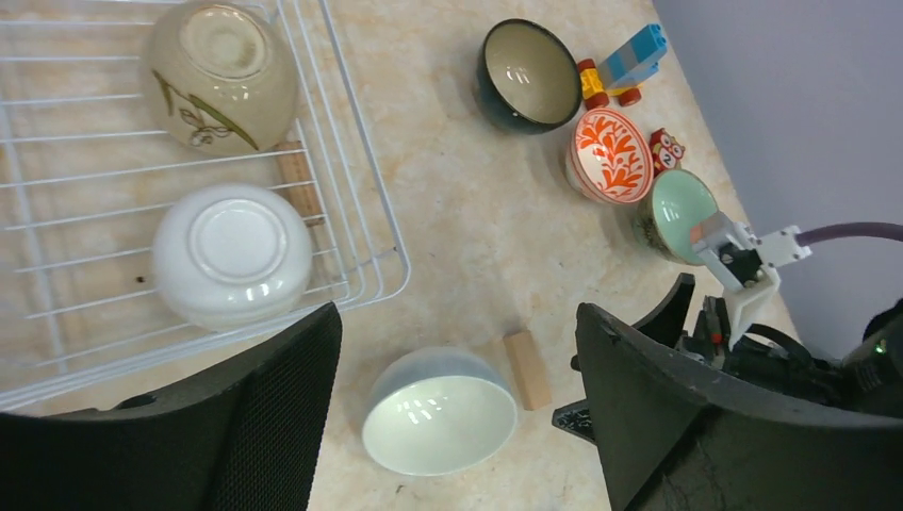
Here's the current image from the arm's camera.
Q: Please report the distance between the fingertips and the white bowl at x=232, y=257. Roughly is fine. Say it as you would aloud.
A: Twenty-one centimetres.
Q: Please find the distance between the tan bowl at x=220, y=78 and the gripper's fingertips. Roughly is fine. Say it as you would aloud.
A: Twenty-seven centimetres.
